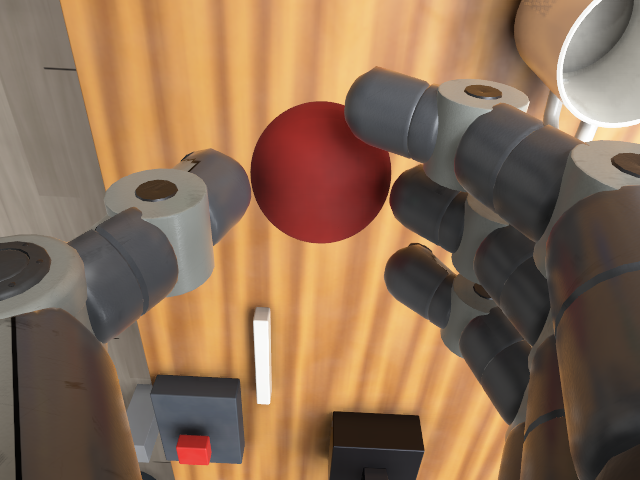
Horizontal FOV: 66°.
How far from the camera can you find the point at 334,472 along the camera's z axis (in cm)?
62.3

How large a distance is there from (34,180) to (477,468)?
1.25m

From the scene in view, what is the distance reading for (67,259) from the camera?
10.2 cm

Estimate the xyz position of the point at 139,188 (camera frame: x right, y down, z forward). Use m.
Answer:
(-0.047, -0.013, 0.128)

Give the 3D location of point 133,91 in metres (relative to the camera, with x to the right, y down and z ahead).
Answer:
(-0.147, -0.117, 0.393)

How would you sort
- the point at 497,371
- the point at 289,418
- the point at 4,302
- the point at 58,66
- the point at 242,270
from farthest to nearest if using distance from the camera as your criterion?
the point at 58,66 → the point at 289,418 → the point at 242,270 → the point at 497,371 → the point at 4,302

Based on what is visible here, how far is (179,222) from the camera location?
122 mm

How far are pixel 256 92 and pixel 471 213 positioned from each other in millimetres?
294

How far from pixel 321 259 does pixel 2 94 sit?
3.550 feet

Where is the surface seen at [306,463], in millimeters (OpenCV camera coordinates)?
(-19, 317, 704)

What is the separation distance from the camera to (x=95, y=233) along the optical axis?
0.11m

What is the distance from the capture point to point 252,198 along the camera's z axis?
17.64 inches

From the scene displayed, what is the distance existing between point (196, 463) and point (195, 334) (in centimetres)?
16.7

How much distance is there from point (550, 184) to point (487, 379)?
6.6 cm

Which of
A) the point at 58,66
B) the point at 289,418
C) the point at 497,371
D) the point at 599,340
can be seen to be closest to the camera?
the point at 599,340

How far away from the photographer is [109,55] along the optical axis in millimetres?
377

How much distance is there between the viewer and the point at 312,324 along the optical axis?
54.0 centimetres

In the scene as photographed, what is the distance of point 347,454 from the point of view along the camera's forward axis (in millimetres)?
598

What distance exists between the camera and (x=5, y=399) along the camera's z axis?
0.242 ft

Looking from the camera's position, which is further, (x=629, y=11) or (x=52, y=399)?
(x=629, y=11)

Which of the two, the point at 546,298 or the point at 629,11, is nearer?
the point at 546,298

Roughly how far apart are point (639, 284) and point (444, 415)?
61.9 cm
